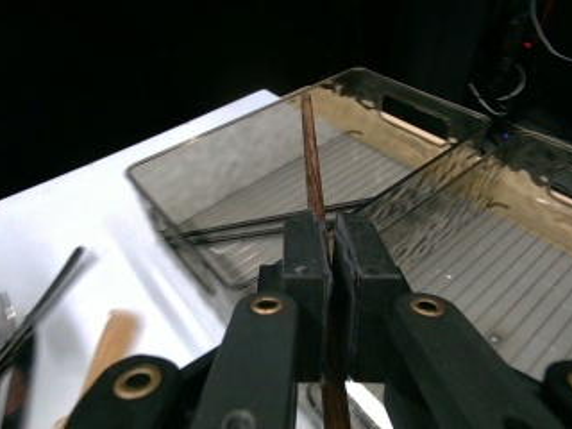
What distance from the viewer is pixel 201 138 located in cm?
32.8

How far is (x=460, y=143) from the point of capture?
0.29 meters

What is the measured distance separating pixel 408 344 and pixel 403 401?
12 mm

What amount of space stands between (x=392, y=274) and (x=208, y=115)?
46.6cm

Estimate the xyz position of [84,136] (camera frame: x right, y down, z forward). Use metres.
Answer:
(-0.425, -0.165, 0.818)

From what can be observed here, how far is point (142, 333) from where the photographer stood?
281 mm

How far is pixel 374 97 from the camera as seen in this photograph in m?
0.41

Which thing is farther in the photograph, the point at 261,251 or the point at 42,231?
the point at 42,231

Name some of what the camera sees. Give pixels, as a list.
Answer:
- thin brown chopstick (311, 152)

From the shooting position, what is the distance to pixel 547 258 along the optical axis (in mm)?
302

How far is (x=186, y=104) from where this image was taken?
0.96 m

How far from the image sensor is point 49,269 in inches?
13.00

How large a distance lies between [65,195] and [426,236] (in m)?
0.35

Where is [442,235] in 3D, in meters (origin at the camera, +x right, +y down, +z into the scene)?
(0.125, 0.016, 0.311)

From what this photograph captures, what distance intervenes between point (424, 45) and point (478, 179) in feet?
3.62

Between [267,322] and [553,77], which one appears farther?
[553,77]

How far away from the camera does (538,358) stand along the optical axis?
246mm

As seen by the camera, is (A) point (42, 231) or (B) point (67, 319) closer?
(B) point (67, 319)
